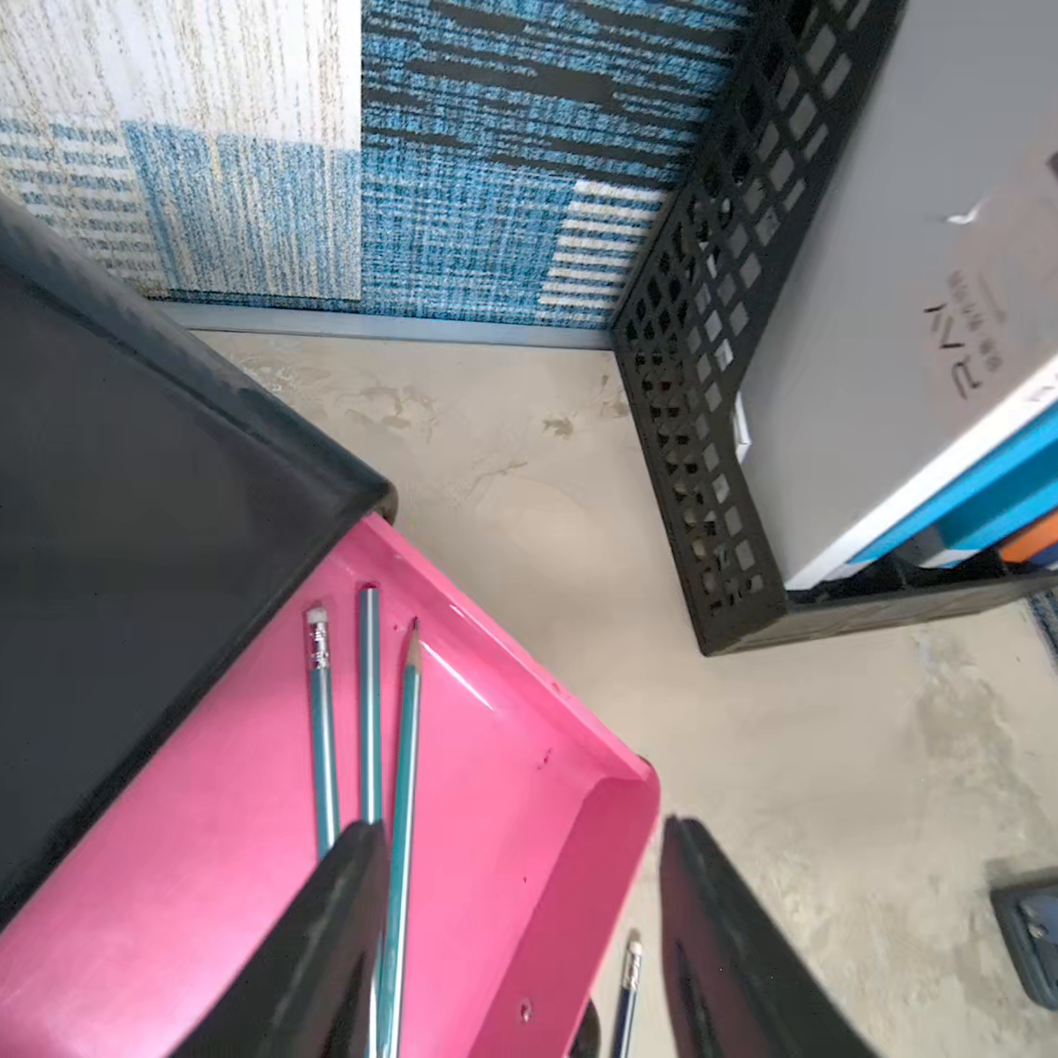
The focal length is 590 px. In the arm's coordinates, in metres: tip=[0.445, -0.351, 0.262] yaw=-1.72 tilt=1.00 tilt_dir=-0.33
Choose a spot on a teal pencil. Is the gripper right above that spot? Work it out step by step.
Teal pencil: pixel (412, 663)
Where the gripper would land: (438, 860)
Gap right in the picture ≈ -0.016 m
Gap up in the picture ≈ 0.057 m
Picture right, in the arm's axes = (cos(yaw), sin(yaw)) = (cos(-1.72), sin(-1.72)) = (-0.149, -0.989)
Picture up, in the arm's axes = (-sin(yaw), cos(yaw)) = (0.989, -0.149)
Move = gap right · picture right + gap up · picture up = -0.016 · (-0.149, -0.989) + 0.057 · (0.989, -0.149) = (0.059, 0.007) m
Target = tip + move = (0.445, -0.351) + (0.059, 0.007) = (0.504, -0.344) m
Length of the move = √(0.059² + 0.007²) = 0.059 m
Lined up (within 0.02 m)? 0.059 ≥ 0.02, so no
